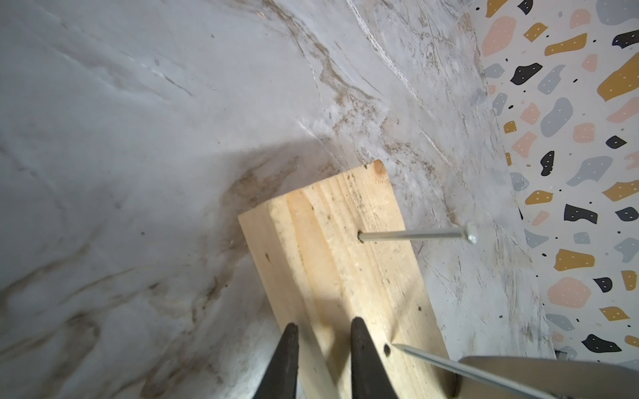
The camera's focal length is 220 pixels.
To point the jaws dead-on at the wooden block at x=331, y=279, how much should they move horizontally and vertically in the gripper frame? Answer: Go 0.7 centimetres to the right and 2.1 centimetres up.
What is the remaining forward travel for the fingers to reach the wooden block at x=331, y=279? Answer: The wooden block at x=331, y=279 is 0.8 centimetres ahead.
